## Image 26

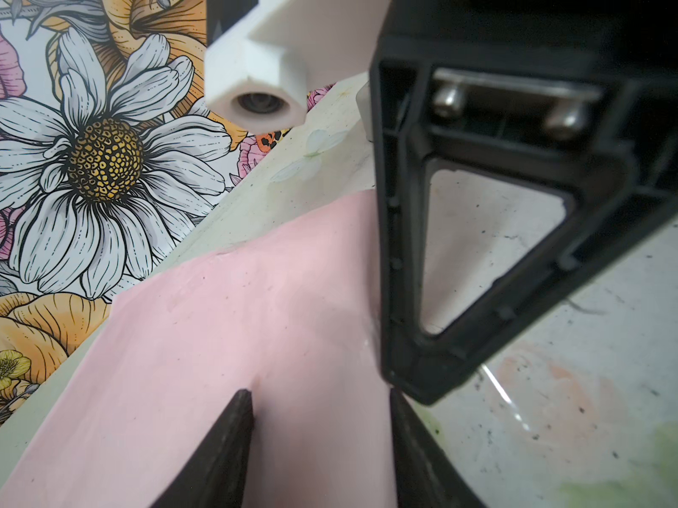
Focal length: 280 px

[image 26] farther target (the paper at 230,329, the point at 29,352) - the point at 29,352
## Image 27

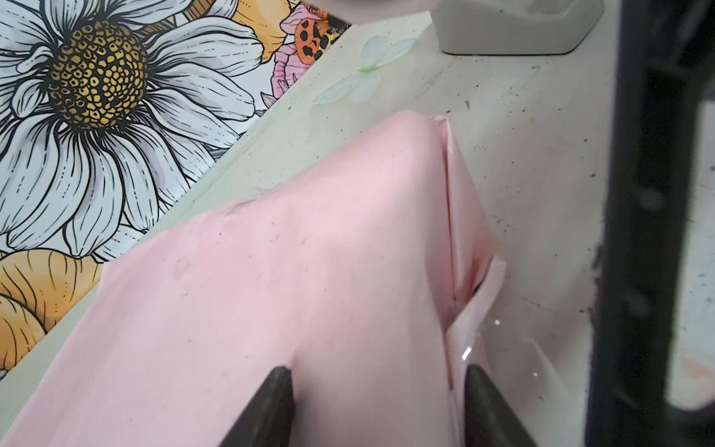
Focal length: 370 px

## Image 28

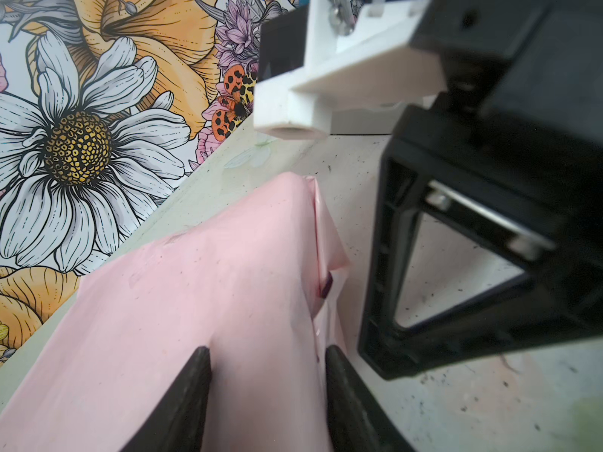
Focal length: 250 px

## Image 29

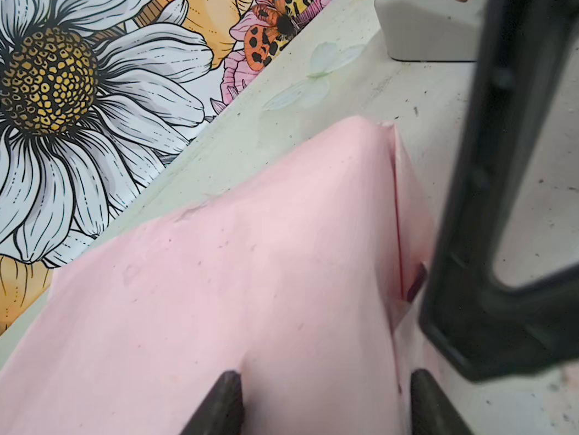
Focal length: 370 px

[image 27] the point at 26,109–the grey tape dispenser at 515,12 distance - 438mm
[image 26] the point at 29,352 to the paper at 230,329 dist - 448mm
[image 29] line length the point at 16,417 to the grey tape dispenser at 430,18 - 299mm
